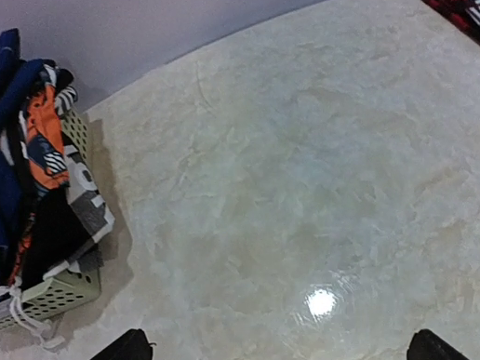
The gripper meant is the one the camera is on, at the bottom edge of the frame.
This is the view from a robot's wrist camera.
**After a 8 centimetres push forward along its pointing axis, is the end effector still shy of the small white lattice basket at (x=59, y=292)?**
yes

**Is the small white lattice basket at (x=59, y=292) sitting left or right of the fingertips?**
left

